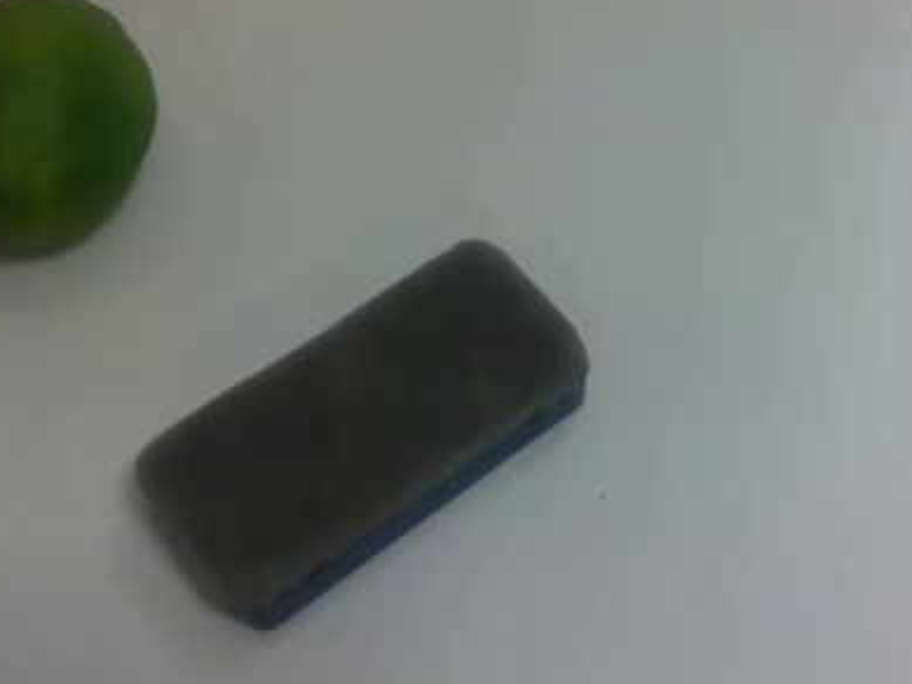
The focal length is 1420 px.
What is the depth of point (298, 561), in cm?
30.0
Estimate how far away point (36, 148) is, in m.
0.31
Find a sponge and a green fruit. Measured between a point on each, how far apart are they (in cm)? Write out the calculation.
Sponge: at (364, 427), depth ≈ 31.0 cm
Green fruit: at (24, 120), depth ≈ 31.3 cm
Offset in the image plane ≈ 10.0 cm
Depth offset = 31.3 - 31.0 = 0.3 cm
Straight-line distance = √(offset in the image plane² + depth offset²) = √(10.0² + 0.3²) = 10.0 cm
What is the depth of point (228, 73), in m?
0.37
